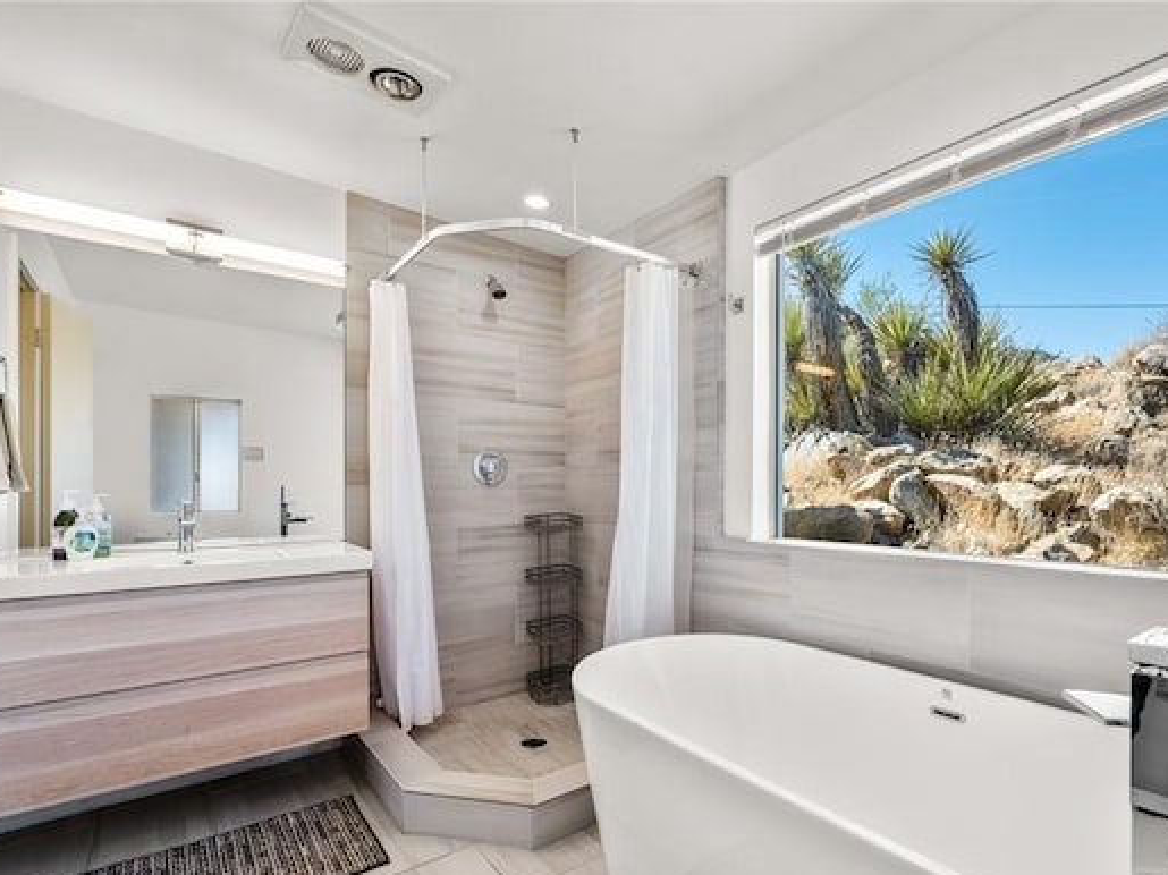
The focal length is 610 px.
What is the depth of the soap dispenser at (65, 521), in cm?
220.5
